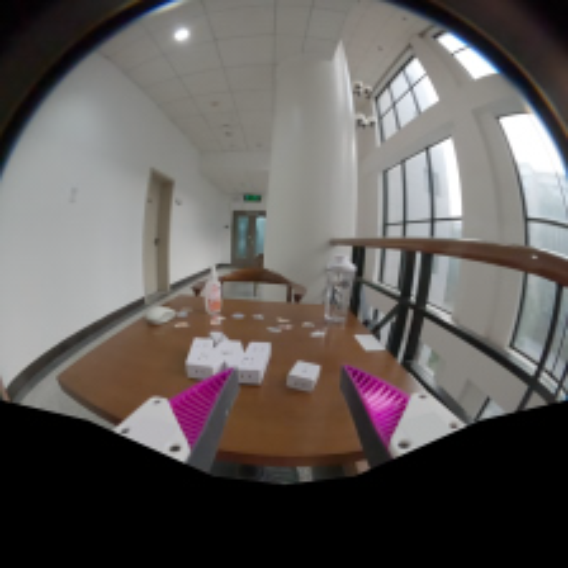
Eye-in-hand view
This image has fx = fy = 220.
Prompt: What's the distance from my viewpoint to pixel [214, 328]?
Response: 578 millimetres

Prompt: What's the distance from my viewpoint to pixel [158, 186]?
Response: 3116 millimetres

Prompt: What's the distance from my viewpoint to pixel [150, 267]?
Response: 3264 millimetres

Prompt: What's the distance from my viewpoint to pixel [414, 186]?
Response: 4435 millimetres

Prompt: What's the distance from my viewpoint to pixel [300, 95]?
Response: 1530 millimetres

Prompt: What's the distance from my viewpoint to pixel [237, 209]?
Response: 7044 millimetres

